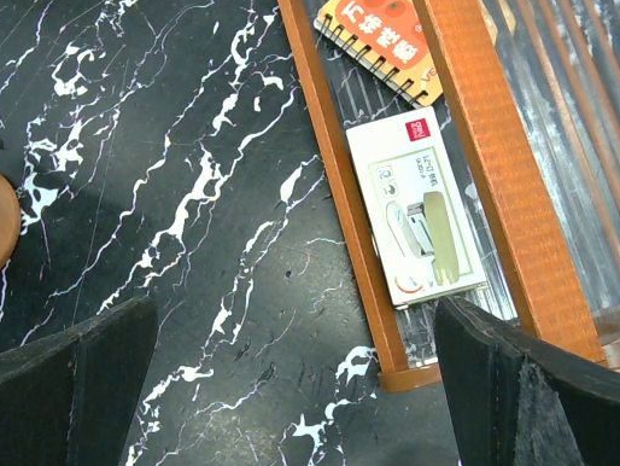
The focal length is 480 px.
### Compared with the point at (421, 331), is the point at (561, 359) farther from the camera? Answer in JSON.
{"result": false}

### Would you say the point at (103, 149) lies more than 30 inches from where the camera is? Answer in JSON.
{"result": false}

### Please compute the straight-line distance between the point at (156, 121) and the point at (561, 359). Give it in inches. Answer in JSON.
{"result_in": 12.3}

### Which of these two is further from the camera: the point at (156, 121), the point at (319, 459)? Answer in JSON.
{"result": "point at (156, 121)"}

### How far is the point at (165, 222) from where the picture was taken? Give it in inches. Answer in JSON.
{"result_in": 12.8}

### How far is the point at (24, 15) from where the picture was taken? Give it in inches. Answer in JSON.
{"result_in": 14.4}

### Tell me the distance between the point at (24, 15) and the point at (165, 222). Give it in inches. Answer in JSON.
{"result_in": 7.9}

### Distance, the point at (103, 149) to the point at (421, 331)? Give it in inches. Answer in JSON.
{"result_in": 9.9}

